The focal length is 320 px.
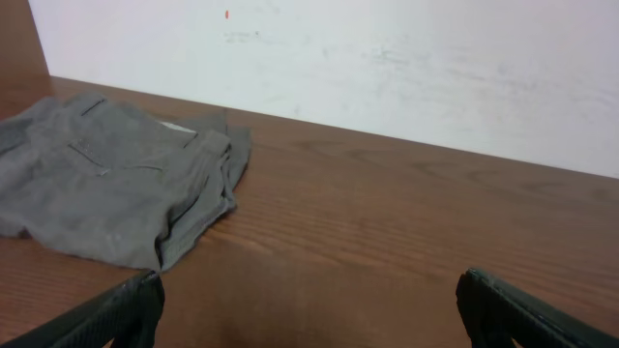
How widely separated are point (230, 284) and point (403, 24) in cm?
47.7

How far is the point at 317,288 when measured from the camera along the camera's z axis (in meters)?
0.298

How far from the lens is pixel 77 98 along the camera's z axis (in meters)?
0.463

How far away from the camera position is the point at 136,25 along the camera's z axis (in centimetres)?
56.1

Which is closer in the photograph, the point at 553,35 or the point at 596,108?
the point at 553,35

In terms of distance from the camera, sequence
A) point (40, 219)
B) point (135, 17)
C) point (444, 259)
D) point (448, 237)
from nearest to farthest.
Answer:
point (40, 219)
point (444, 259)
point (448, 237)
point (135, 17)

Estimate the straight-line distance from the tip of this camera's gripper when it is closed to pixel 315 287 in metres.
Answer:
0.216

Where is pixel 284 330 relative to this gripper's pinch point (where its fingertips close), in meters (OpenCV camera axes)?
(-0.021, 0.094, 0.163)

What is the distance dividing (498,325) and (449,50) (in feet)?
1.808

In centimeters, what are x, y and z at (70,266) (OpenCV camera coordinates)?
(-21.4, 8.1, 27.6)

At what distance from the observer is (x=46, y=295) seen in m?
0.251

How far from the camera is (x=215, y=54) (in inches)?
22.64

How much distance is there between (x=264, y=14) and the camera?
531 mm

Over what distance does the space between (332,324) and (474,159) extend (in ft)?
1.537

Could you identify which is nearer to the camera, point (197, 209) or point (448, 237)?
point (197, 209)

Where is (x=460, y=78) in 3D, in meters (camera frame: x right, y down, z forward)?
(0.266, -0.171, 0.554)

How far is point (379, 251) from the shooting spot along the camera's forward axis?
13.89 inches

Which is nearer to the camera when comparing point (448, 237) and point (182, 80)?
point (448, 237)

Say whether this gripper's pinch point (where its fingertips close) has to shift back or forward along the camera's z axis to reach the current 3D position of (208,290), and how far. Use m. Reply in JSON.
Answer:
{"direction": "forward", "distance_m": 0.182}

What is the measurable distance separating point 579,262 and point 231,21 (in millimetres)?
625

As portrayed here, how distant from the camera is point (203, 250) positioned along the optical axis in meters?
0.314

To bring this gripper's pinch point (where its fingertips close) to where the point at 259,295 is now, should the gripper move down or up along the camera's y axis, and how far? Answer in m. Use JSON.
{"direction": "down", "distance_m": 0.075}

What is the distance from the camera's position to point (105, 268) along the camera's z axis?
0.916ft

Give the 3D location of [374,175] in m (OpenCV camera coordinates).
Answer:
(0.100, 0.001, 0.492)

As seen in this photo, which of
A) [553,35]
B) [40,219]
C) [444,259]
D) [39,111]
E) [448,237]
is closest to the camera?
[40,219]

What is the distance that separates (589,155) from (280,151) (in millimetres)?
601

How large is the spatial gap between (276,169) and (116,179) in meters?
0.201
